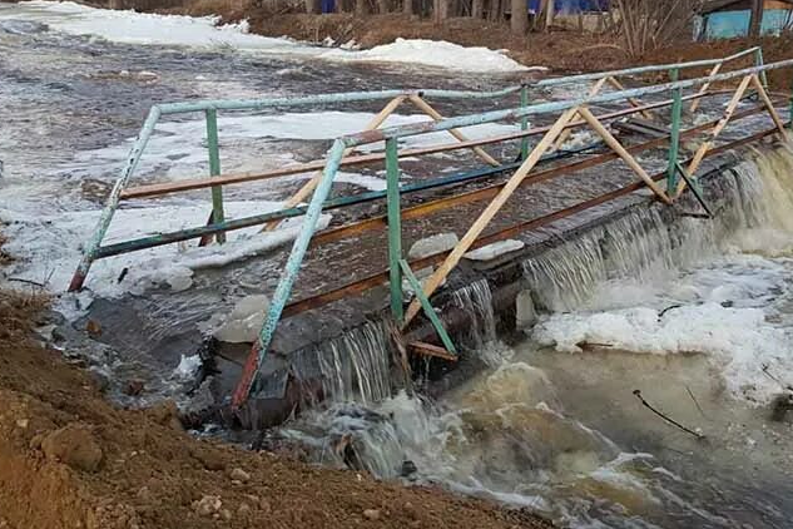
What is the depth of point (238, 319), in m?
4.422
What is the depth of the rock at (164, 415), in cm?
349.8
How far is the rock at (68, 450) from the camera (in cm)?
255.3
